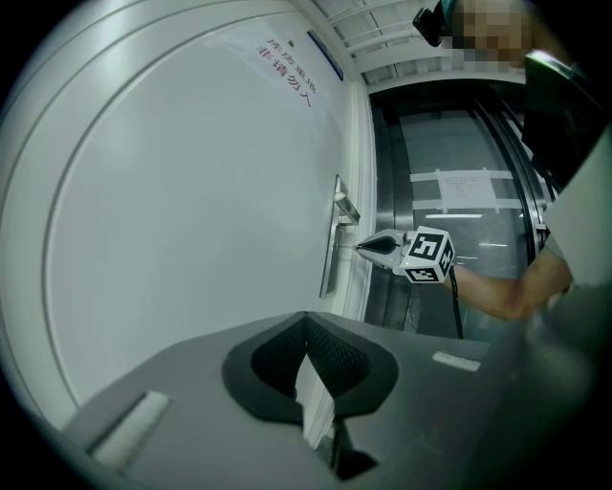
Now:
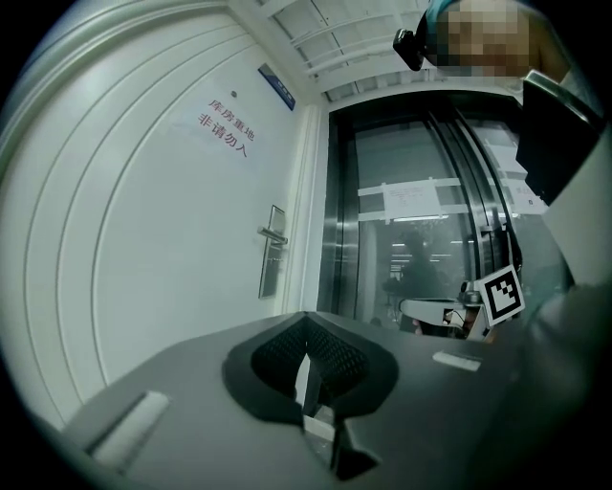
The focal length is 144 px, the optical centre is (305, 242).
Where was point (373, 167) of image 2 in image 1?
[422, 154]
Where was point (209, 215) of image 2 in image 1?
[269, 164]
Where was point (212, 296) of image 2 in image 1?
[265, 295]
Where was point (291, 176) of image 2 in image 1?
[349, 147]
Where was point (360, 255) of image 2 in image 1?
hidden
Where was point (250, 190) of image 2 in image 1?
[315, 148]
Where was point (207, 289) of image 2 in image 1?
[257, 284]
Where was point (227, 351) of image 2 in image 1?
on the gripper
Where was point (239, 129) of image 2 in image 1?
[301, 76]
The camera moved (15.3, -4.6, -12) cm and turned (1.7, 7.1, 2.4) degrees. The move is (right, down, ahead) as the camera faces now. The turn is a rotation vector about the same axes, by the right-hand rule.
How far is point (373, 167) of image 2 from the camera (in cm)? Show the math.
In image 1: (422, 154)
Lens distortion: too large to triangulate
Estimated depth ≈ 88.3 cm
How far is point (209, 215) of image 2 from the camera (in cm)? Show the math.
In image 1: (269, 164)
Lens distortion: too large to triangulate
Estimated depth ≈ 31.9 cm
